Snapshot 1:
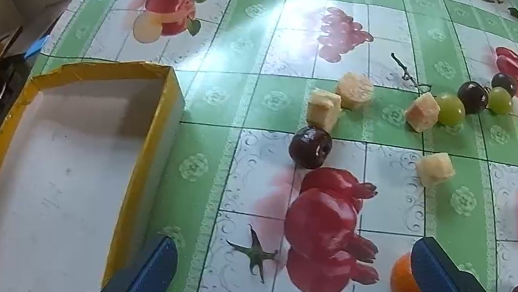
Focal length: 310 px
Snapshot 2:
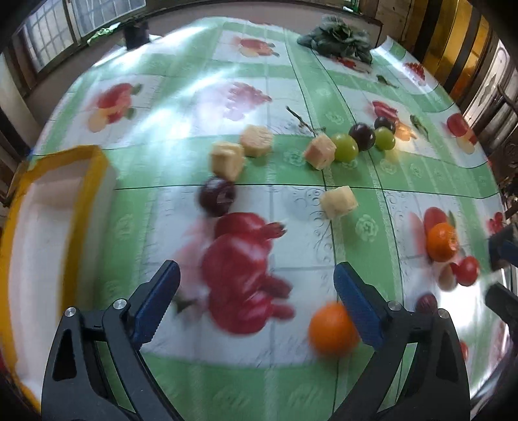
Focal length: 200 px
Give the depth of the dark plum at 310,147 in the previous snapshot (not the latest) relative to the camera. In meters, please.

0.199m

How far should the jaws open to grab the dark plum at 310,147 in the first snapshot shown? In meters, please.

0.027m

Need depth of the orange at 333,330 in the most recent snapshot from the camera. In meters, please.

0.093m

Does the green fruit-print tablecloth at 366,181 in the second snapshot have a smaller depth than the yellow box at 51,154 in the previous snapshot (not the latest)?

Yes

